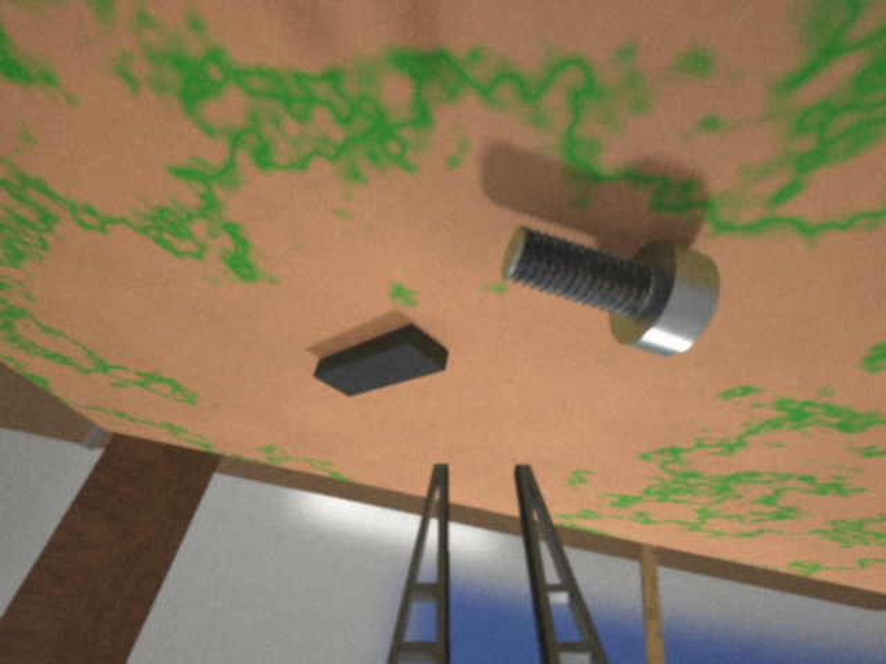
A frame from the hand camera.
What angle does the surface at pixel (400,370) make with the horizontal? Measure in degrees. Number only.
0
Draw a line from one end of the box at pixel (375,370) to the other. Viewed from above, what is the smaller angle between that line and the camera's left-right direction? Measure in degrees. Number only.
41
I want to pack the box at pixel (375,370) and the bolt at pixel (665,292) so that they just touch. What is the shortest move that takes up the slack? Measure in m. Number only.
0.06
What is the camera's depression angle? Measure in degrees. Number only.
33
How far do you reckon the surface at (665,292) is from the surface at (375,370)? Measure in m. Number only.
0.13
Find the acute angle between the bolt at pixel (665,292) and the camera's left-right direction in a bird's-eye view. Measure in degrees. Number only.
14
